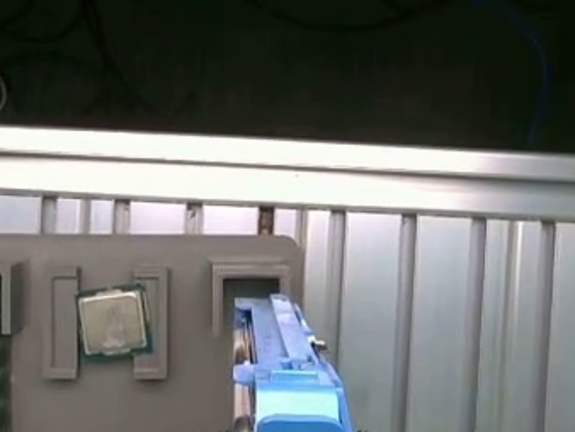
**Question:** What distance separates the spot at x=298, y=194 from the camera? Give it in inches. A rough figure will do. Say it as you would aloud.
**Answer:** fifteen inches

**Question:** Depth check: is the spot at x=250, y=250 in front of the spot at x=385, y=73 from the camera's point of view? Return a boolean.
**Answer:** true

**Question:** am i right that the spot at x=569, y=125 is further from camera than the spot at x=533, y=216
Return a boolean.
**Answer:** true

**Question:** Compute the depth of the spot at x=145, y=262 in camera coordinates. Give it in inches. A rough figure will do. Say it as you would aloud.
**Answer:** fourteen inches

